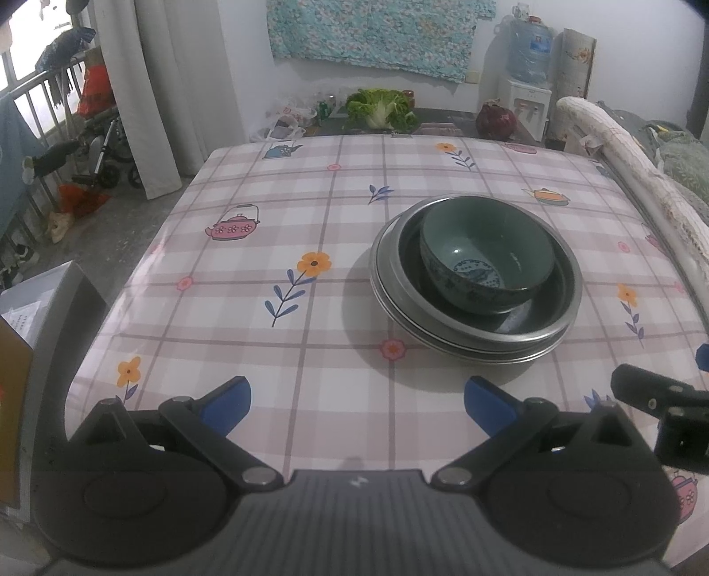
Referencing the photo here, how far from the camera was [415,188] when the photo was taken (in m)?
0.425

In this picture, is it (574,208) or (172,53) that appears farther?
(172,53)

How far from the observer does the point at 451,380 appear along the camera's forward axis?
248 millimetres

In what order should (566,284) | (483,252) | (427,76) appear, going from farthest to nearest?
(427,76) > (483,252) > (566,284)

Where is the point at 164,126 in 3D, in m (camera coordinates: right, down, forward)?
(-0.957, -0.871, 1.267)

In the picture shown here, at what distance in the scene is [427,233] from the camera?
0.260 meters

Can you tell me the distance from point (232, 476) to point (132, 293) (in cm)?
36.8

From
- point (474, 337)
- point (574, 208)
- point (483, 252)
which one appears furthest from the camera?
point (574, 208)

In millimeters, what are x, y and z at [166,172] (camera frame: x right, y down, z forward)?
(-949, -645, 1363)

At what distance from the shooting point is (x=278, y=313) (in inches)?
11.84

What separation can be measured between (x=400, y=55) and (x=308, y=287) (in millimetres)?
1965

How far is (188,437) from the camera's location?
2.79 inches

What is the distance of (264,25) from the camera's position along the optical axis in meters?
1.445

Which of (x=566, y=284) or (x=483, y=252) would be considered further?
(x=483, y=252)

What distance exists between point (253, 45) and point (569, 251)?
6.515 feet

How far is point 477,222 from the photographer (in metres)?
0.290

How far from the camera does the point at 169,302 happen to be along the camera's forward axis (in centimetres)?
31.8

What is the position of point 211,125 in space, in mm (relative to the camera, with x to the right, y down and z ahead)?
(-777, -944, 1462)

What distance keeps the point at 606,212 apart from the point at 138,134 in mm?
1733

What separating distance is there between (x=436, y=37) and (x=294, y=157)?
5.703ft

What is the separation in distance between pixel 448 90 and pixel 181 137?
159.1cm

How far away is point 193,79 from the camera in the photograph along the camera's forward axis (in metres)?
1.245
